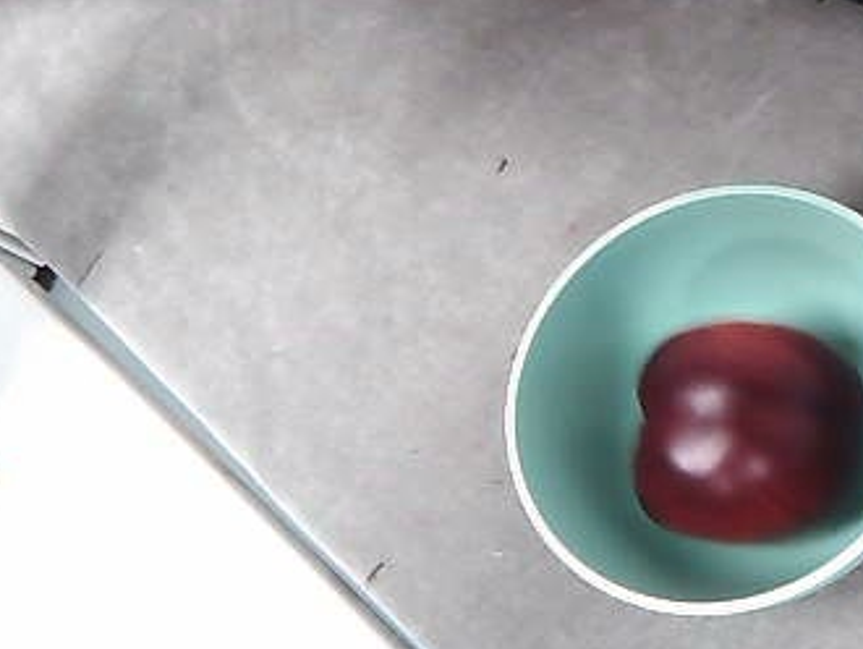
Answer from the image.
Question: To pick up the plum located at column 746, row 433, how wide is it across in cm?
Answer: Roughly 5.8 cm.

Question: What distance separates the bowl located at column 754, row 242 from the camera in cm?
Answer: Roughly 34.4 cm.

